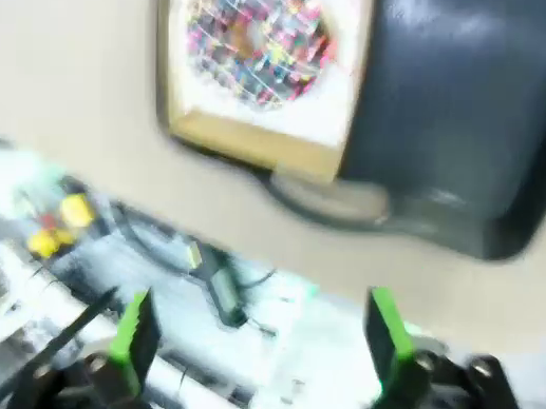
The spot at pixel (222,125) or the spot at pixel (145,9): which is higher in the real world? The spot at pixel (222,125)
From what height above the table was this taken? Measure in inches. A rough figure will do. Roughly 9 inches
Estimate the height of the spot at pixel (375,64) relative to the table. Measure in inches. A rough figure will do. Roughly 0 inches
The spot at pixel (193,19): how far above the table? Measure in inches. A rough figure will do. Roughly 2 inches
